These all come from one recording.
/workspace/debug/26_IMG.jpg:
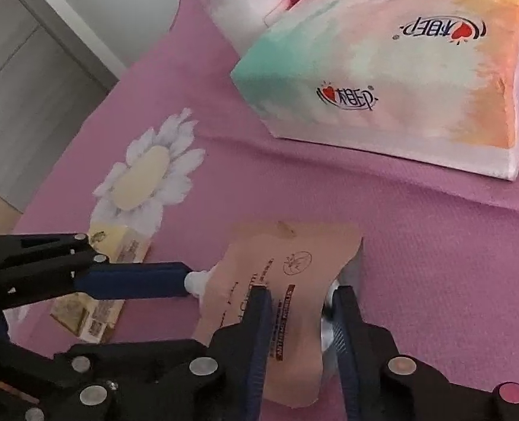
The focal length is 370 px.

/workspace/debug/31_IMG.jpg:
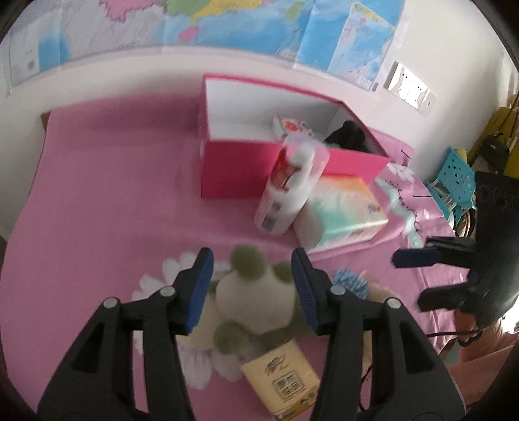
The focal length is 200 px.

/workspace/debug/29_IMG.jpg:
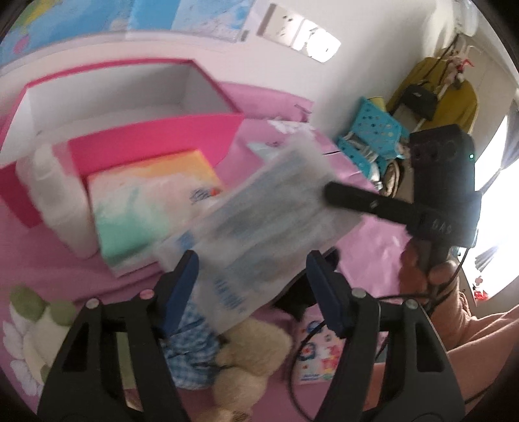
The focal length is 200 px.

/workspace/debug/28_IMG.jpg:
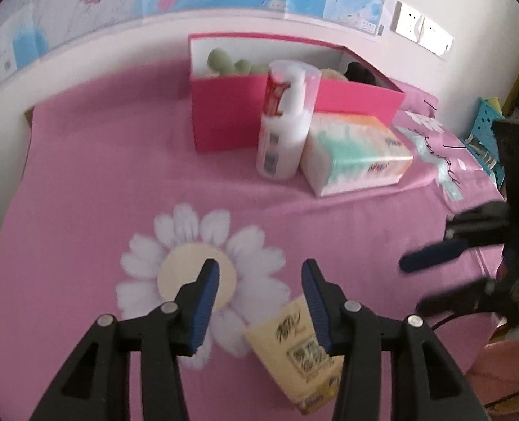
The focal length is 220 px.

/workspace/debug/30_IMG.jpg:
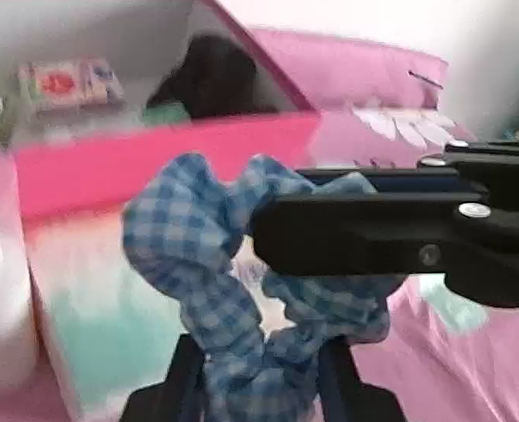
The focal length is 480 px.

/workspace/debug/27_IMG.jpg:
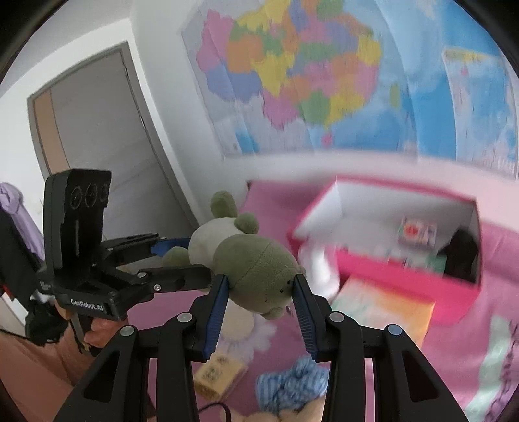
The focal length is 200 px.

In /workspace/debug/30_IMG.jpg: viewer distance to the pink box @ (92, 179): 20.7 cm.
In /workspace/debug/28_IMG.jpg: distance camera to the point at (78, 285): 13.6 cm.
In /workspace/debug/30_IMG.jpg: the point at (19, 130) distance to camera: 28.1 cm.
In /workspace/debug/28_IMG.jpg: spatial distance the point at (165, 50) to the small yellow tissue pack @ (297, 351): 44.2 cm.
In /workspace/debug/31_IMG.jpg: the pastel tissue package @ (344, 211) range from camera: 20.9 cm.
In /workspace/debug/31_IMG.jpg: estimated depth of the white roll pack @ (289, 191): 18.0 cm.
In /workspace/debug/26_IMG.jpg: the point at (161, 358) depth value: 12.6 cm.
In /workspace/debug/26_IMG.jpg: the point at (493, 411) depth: 5.9 cm.
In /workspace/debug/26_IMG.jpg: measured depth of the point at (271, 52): 15.4 cm.
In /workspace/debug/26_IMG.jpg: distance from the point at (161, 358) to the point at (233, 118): 16.0 cm.
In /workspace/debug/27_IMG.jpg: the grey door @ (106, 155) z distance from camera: 99.2 cm.
